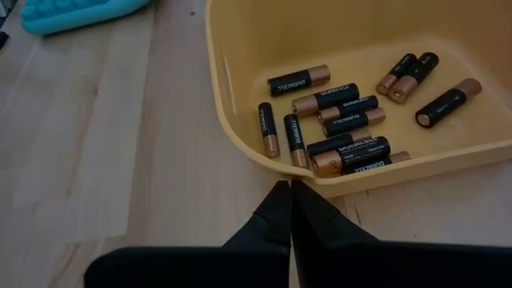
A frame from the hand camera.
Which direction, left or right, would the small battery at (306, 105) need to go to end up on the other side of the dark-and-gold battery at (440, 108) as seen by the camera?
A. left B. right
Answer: B
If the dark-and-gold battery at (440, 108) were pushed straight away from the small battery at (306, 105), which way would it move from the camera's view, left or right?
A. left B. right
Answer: B
